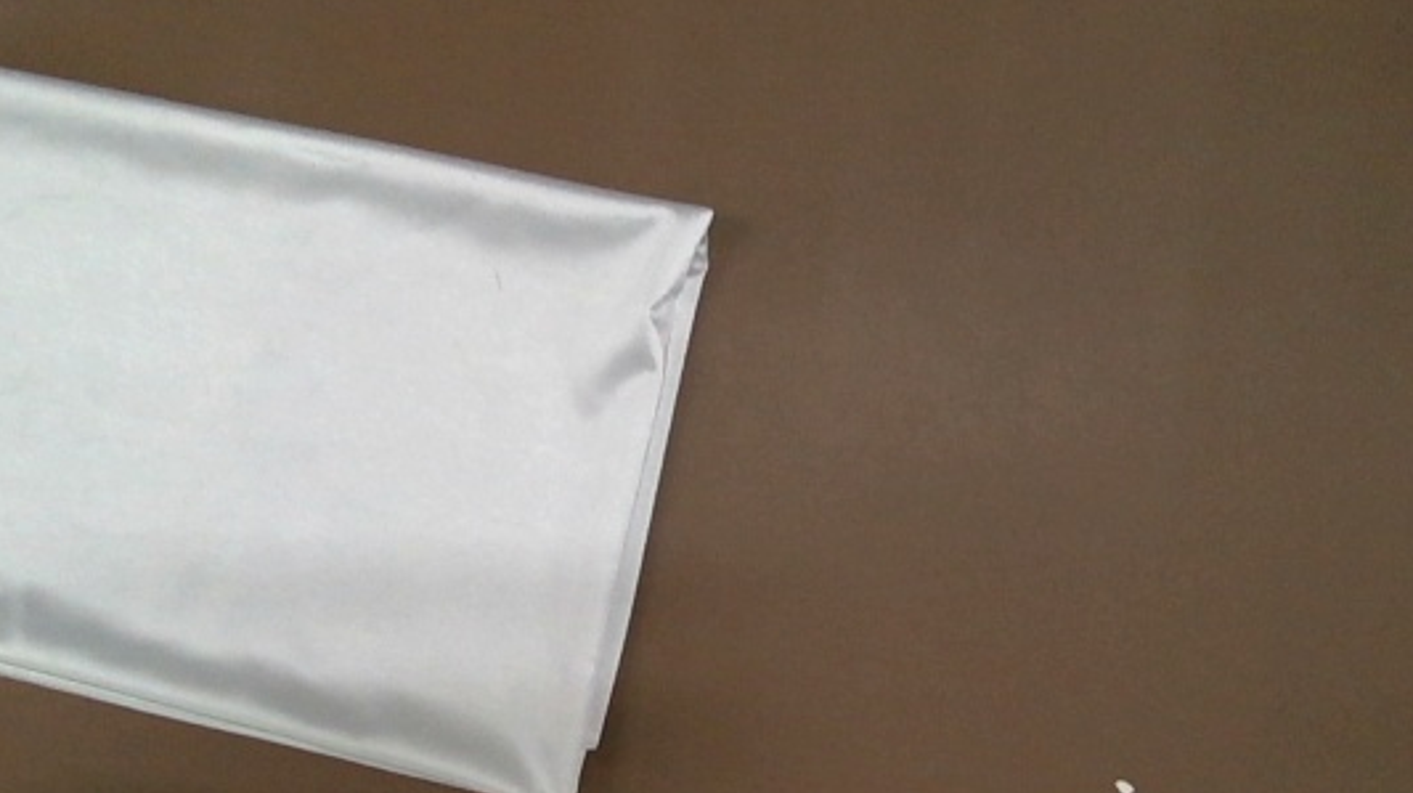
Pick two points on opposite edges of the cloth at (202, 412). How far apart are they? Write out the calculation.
Actual span ≈ 34.4 cm
Opposite edges: (143, 709), (260, 124)
Span in the image = √((260 - 143)² + (709 - 124)²) = 597 px
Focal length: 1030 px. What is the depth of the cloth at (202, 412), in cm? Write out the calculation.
Distance from the camera = focal length · actual span / span in the image = 1030 · 34.4 / 597 = 59.4 cm
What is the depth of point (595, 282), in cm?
56.8
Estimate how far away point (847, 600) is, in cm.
57.0
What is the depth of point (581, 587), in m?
0.57
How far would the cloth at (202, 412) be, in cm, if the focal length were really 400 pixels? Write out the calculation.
Distance from the camera = focal length · actual span / span in the image = 400 · 34.4 / 597 = 23.0 cm
